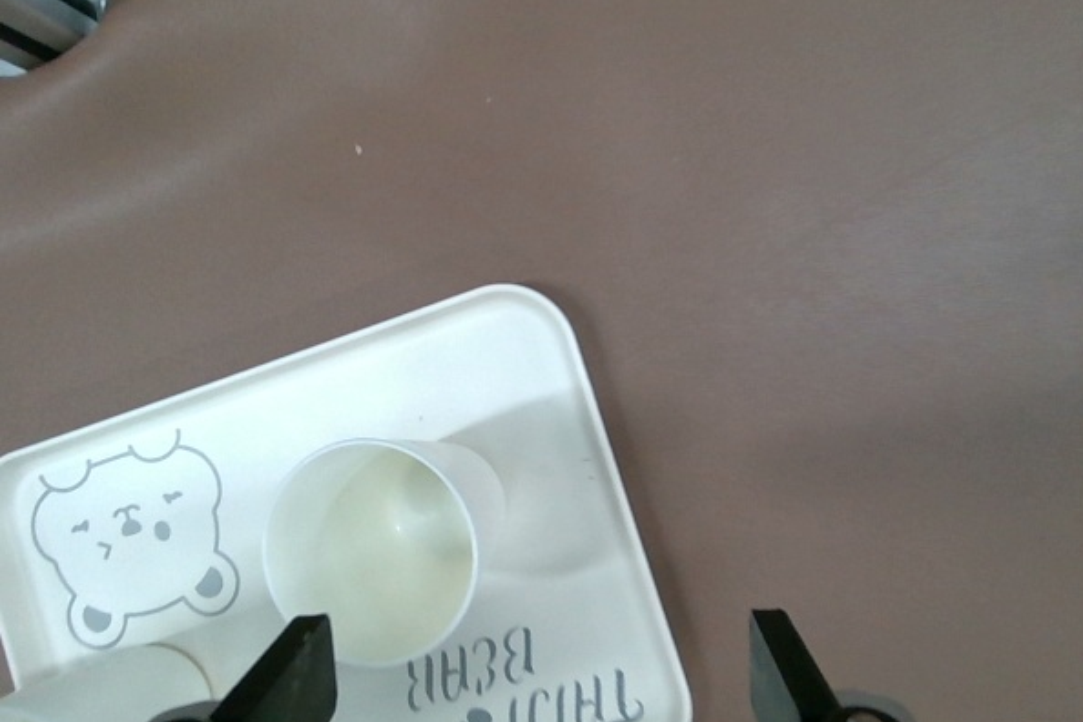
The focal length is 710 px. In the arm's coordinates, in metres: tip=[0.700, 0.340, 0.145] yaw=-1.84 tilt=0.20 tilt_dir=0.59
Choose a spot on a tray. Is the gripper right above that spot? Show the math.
Tray: pixel (584, 420)
Going straight down, the gripper lands at: (611, 509)
Error right in the image ≈ -0.012 m
Error up in the image ≈ 0.039 m
Image right, in the arm's axes = (cos(yaw), sin(yaw)) = (cos(-1.84), sin(-1.84)) = (-0.266, -0.964)
Image up, in the arm's axes = (-sin(yaw), cos(yaw)) = (0.964, -0.266)
Move = error right × image right + error up × image up = -0.012 × (-0.266, -0.964) + 0.039 × (0.964, -0.266) = (0.041, 0.001) m
Target = tip + move = (0.700, 0.340) + (0.041, 0.001) = (0.741, 0.341) m
Distance to move = √(0.041² + 0.001²) = 0.041 m
Lined up (within 0.02 m)? 0.041 ≥ 0.02, so no
